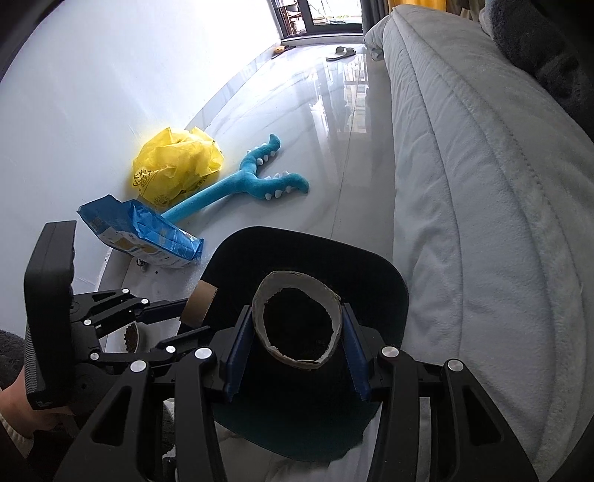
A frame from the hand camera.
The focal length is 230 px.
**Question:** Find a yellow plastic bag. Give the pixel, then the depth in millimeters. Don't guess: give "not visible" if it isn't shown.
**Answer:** column 178, row 167, 641 millimetres

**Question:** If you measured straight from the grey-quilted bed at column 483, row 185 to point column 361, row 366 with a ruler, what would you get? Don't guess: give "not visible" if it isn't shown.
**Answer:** 112 millimetres

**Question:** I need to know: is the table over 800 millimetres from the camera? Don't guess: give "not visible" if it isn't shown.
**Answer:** not visible

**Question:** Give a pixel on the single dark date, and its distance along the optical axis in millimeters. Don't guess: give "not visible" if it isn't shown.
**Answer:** not visible

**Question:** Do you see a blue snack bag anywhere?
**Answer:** yes

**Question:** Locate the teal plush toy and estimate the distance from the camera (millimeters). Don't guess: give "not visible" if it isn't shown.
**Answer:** column 253, row 182, 627 millimetres

